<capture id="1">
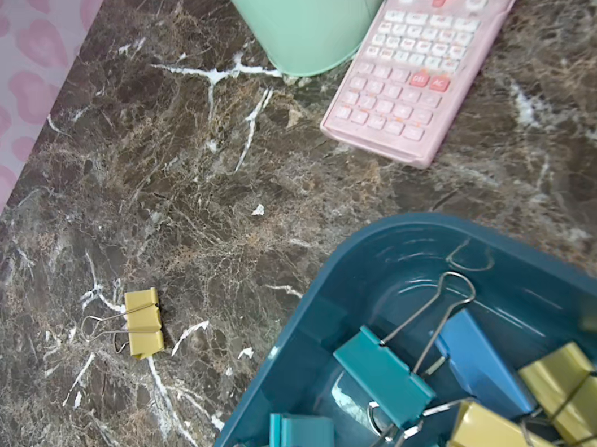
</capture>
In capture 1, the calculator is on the right.
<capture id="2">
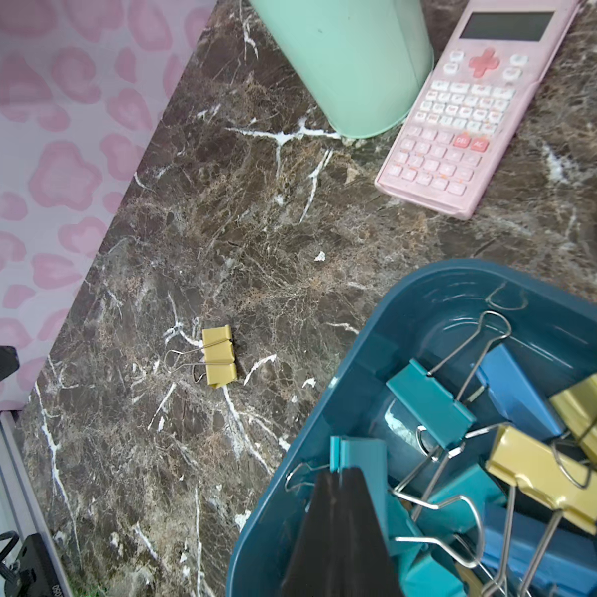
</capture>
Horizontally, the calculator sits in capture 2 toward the right.
